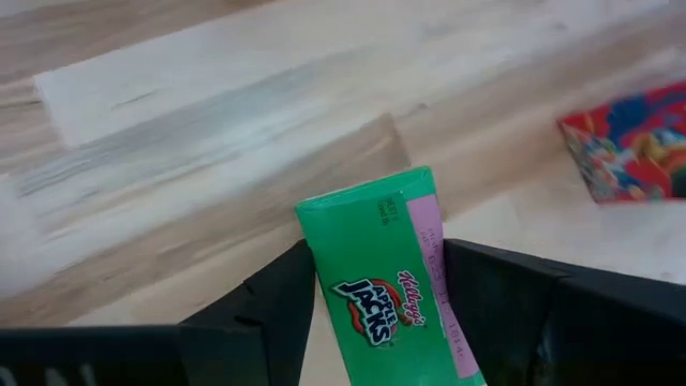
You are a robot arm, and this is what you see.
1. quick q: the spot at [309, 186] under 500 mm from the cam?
Yep
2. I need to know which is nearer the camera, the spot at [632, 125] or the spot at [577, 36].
spot at [632, 125]
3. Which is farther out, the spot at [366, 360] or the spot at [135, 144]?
spot at [135, 144]
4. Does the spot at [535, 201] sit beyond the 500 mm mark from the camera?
Nope
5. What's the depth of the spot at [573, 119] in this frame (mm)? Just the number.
252
